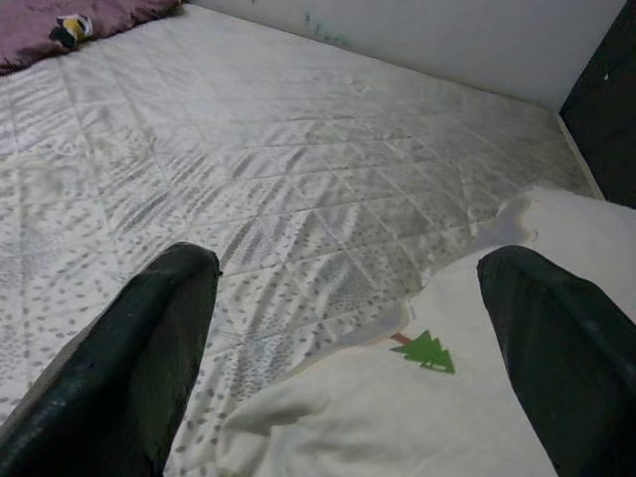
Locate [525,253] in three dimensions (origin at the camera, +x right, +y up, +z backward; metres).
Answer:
(0.047, -0.004, -0.092)

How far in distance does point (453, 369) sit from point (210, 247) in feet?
1.132

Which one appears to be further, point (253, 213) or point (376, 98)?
point (376, 98)

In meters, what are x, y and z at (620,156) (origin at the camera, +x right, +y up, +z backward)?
(0.634, 0.166, -0.847)

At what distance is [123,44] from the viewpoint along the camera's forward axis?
97.7 cm

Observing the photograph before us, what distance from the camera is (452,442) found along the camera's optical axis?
0.269 m

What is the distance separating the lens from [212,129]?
0.759 m

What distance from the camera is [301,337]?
46.0 cm

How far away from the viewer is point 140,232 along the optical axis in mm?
531

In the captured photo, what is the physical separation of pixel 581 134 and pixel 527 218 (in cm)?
68.7

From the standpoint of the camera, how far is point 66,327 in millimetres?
415

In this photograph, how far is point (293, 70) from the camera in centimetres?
105.7

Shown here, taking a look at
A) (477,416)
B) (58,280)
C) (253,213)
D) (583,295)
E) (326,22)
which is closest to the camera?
(583,295)

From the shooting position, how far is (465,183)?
79.3cm

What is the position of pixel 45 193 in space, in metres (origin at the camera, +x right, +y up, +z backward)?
(-0.375, 0.058, -0.553)

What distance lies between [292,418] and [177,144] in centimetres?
53.3

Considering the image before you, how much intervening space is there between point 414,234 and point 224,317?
334 mm

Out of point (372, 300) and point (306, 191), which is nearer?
point (372, 300)

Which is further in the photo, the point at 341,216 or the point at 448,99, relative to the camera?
the point at 448,99

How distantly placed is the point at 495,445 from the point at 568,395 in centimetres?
23.7

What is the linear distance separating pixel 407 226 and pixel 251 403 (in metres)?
0.405

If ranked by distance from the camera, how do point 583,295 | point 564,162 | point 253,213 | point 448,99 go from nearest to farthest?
1. point 583,295
2. point 253,213
3. point 564,162
4. point 448,99

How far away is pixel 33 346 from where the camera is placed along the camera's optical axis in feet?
1.294
